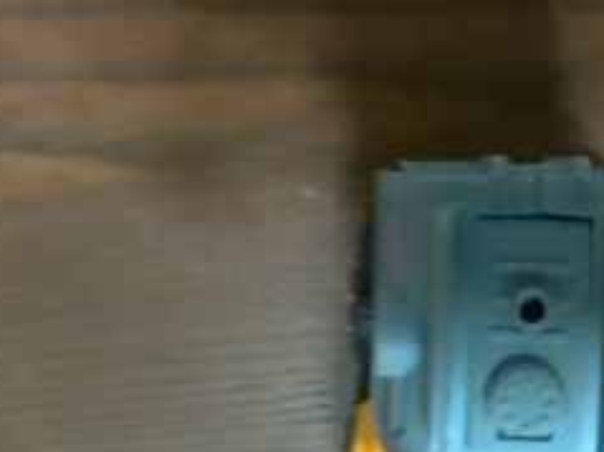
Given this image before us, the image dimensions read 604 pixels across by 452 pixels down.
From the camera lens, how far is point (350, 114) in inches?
7.56

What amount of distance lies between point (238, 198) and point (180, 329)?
0.115ft

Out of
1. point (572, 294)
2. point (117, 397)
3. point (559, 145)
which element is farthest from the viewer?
point (117, 397)

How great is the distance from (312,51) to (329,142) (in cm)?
2.1

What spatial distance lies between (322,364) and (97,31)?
0.308ft

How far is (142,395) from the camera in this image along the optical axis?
0.672ft

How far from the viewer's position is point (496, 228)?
12.2 centimetres

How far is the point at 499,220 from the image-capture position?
123 mm

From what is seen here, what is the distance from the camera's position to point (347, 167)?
193 mm

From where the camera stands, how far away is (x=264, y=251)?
0.648 ft

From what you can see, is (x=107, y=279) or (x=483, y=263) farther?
(x=107, y=279)

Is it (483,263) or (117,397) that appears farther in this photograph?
(117,397)

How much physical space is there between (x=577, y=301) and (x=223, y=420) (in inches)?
4.25

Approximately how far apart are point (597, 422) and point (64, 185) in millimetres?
136

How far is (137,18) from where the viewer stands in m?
0.20

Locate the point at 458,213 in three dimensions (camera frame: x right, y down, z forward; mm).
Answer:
(24, -2, 124)

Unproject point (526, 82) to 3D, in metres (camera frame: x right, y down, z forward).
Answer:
(0.052, -0.033, 0.186)

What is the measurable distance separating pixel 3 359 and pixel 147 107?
0.236ft

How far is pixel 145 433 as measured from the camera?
0.20 meters

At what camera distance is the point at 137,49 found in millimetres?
198

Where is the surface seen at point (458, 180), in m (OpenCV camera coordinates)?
(0.024, -0.007, 0.124)

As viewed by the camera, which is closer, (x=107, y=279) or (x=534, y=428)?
(x=534, y=428)

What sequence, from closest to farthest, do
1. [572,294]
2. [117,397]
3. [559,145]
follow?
[572,294]
[559,145]
[117,397]
